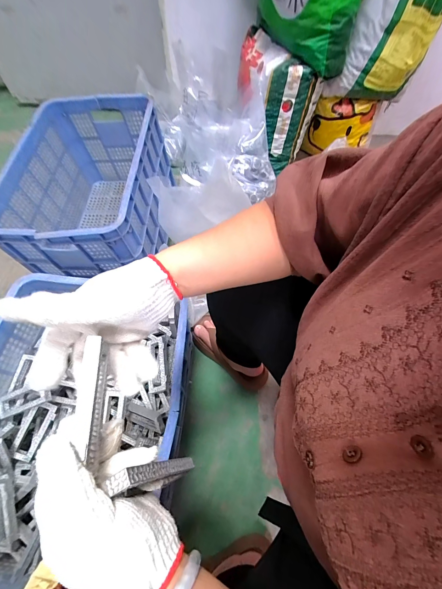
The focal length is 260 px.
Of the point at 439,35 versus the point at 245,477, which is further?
the point at 439,35

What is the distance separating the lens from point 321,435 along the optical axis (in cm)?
19.0

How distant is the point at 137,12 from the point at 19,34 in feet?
1.49

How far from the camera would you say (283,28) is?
809mm

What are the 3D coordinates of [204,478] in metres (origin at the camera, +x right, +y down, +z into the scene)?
(-0.039, 0.455, 0.616)

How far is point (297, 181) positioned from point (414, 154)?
134 mm

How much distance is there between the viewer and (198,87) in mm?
1018

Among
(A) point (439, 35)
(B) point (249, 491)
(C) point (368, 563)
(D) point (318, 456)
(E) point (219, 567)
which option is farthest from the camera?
(A) point (439, 35)

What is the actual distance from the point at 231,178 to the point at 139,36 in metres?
0.82

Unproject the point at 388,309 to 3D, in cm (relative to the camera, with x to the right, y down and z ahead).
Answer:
(11.9, 1.2, 18.1)

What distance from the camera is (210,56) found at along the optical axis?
3.265 feet

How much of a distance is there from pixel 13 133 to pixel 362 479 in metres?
1.67

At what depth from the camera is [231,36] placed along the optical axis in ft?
2.98

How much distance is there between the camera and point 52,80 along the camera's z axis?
3.833ft

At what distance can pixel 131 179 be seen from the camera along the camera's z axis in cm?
63.9

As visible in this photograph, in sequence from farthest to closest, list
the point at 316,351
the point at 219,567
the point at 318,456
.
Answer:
the point at 219,567
the point at 316,351
the point at 318,456

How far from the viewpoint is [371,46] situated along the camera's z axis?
872 mm

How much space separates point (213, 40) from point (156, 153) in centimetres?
46.4

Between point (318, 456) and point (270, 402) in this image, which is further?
point (270, 402)

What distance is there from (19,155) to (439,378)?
3.152 ft

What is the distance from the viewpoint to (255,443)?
650 millimetres

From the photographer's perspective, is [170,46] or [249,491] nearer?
[249,491]

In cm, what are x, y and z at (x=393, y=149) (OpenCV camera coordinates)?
(13.4, -11.0, 21.0)
